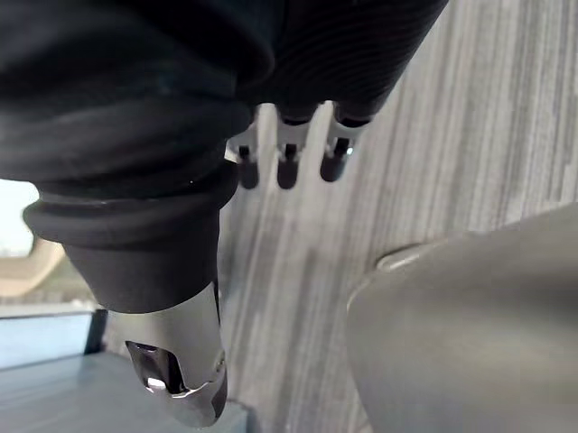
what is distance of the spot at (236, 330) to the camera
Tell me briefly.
Approximately 687 millimetres.
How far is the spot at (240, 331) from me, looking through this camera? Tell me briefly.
Maybe 682 millimetres.
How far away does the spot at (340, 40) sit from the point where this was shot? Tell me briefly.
69 millimetres.
